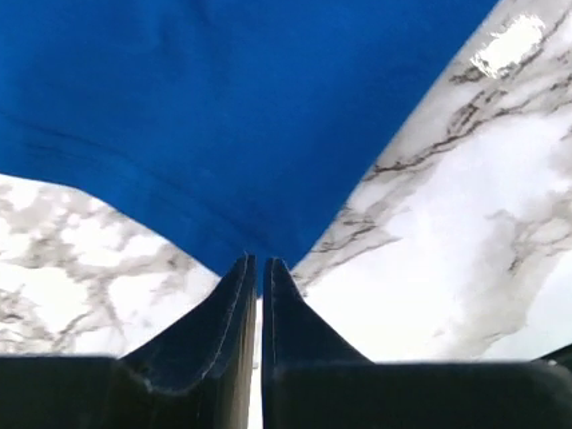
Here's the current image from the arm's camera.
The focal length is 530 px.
Please tell me the depth of the spot at x=453, y=288 as seen from the camera. In centimetres, please.

18.7

What is the distance between the camera and the spot at x=329, y=35? In centimetres, please.

15.0

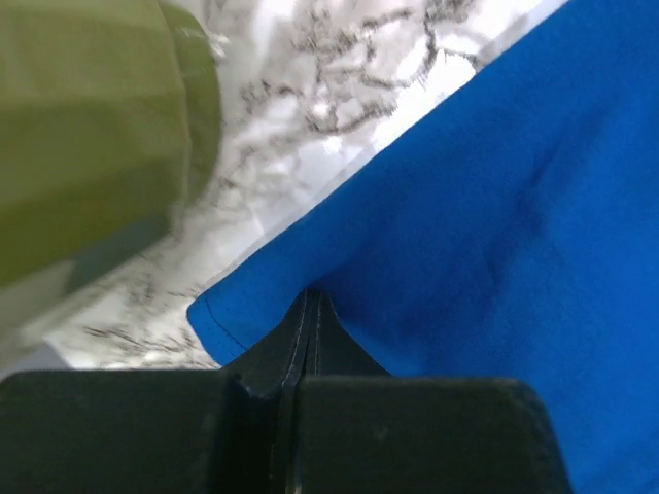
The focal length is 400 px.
Please tell me the depth of the spot at x=494, y=196 as seen from the camera. In centimetres, please.

11.5

What is the distance between the camera and the spot at x=246, y=221? In centimetres, please.

15.2

